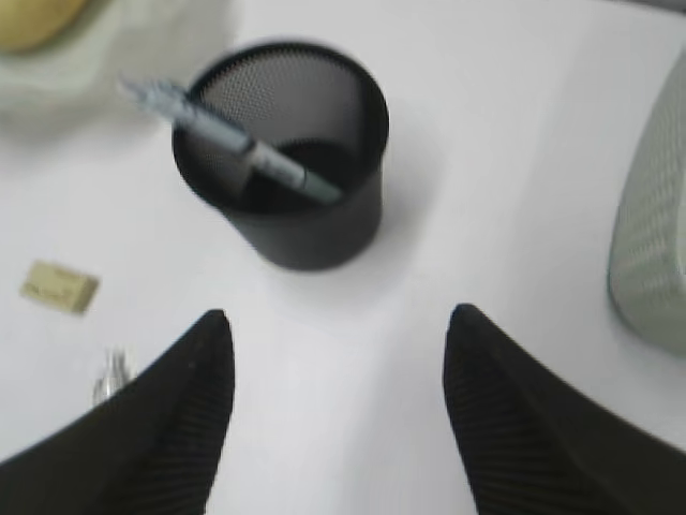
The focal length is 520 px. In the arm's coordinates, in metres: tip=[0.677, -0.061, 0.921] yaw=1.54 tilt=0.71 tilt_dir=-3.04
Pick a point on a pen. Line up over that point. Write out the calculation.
Pen: at (230, 141)
Where the gripper would land: (369, 370)
Offset right in the image ≈ -0.053 m
Offset up in the image ≈ 0.092 m
Image right, in the arm's axes = (cos(yaw), sin(yaw)) = (cos(1.54), sin(1.54)) = (0.031, 1.000)
Image up, in the arm's axes = (-sin(yaw), cos(yaw)) = (-1.000, 0.031)
Move = offset right * image right + offset up * image up = -0.053 * (0.031, 1.000) + 0.092 * (-1.000, 0.031) = (-0.094, -0.050) m
Target = tip + move = (0.677, -0.061) + (-0.094, -0.050) = (0.583, -0.111) m
Length of the move = sqrt((-0.094)^2 + (-0.050)^2) = 0.106 m
Lined up before the move (within 0.02 m)? 0.106 >= 0.02, so no
